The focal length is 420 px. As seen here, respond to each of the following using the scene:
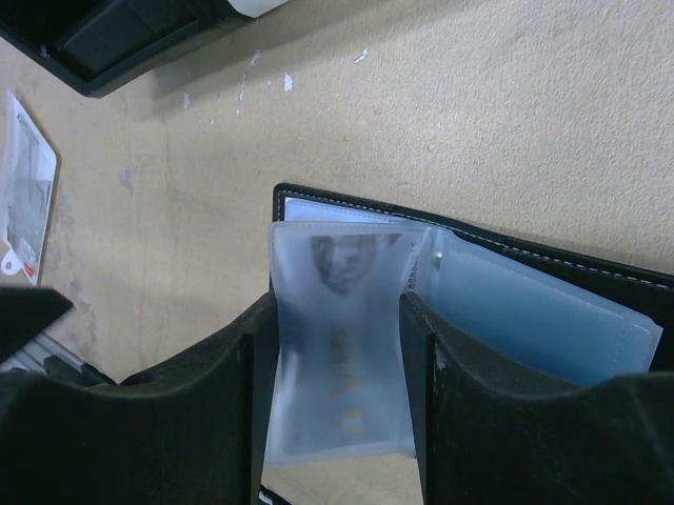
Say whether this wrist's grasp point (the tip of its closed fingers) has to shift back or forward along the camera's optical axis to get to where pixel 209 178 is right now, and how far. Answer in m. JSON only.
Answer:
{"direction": "forward", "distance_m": 0.066}

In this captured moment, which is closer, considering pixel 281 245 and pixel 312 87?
pixel 281 245

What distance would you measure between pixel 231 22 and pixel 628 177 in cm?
13.6

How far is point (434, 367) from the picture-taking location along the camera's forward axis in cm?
9.4

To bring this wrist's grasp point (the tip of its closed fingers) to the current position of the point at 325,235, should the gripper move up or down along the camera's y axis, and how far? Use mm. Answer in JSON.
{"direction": "up", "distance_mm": 23}

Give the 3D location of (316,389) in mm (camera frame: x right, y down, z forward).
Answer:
(-10, 46, 145)

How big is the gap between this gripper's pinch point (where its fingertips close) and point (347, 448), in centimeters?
5.5

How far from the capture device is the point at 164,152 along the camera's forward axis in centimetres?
23.3

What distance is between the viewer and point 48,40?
18.6cm

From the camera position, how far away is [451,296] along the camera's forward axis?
0.457 feet

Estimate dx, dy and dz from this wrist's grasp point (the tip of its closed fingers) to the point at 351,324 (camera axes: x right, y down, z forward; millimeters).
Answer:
(4, 7, -4)

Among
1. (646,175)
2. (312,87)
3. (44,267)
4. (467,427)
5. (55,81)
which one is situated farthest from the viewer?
(44,267)

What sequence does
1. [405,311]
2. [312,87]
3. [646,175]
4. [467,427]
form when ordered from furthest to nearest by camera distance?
[312,87]
[405,311]
[646,175]
[467,427]

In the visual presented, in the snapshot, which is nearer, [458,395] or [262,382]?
[458,395]

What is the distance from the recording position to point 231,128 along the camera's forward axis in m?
0.197

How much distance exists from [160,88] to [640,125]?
0.218 m

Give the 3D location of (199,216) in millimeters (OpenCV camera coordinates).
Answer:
(-80, -23, 228)

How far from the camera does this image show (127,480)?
0.166 feet

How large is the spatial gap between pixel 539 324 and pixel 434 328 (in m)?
0.039

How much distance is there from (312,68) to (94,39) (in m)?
0.096

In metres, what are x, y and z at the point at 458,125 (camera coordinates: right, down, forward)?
(0.037, -0.043, 0.135)

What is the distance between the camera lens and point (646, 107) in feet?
0.346

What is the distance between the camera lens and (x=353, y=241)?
0.141 meters

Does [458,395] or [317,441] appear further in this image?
[317,441]

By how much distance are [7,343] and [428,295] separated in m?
0.160

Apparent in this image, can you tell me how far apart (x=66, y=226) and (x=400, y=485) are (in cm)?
32.3

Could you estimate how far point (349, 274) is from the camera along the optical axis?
0.142 m
